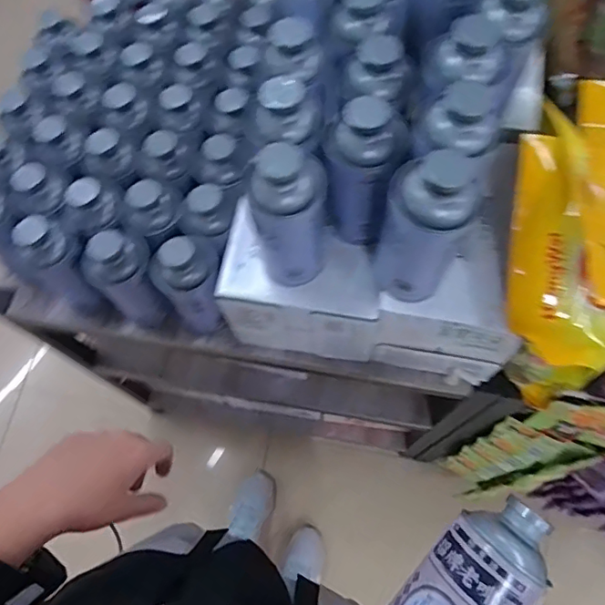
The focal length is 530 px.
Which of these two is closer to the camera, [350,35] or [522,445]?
[350,35]

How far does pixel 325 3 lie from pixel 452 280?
355 mm

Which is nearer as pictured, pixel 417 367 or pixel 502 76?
pixel 502 76

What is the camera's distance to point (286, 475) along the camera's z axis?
4.999 feet

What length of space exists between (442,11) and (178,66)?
408 mm

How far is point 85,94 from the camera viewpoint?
0.78 m

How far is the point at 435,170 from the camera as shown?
0.46m

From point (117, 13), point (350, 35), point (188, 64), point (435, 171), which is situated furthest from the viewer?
point (117, 13)

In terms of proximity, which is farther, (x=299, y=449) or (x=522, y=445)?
(x=299, y=449)

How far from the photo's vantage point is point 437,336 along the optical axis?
64.4 cm

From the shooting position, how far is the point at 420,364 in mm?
744

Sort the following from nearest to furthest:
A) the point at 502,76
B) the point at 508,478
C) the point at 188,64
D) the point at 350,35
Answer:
the point at 502,76 → the point at 350,35 → the point at 188,64 → the point at 508,478

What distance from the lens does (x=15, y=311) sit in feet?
2.76

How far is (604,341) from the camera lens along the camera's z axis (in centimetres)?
56.0

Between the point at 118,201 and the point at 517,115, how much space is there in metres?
0.53

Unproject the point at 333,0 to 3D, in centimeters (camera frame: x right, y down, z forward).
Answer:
(3.7, -35.1, 61.7)

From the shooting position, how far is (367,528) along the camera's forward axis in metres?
1.36

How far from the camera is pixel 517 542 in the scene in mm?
402

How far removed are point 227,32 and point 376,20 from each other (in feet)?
1.12

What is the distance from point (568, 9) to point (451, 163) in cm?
53.7

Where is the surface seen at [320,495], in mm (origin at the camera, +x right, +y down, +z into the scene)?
(48, 526, 1448)

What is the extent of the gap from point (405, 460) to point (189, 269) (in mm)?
936

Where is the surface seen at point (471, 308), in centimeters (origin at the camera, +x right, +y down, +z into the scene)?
(18.9, 0.7, 59.3)
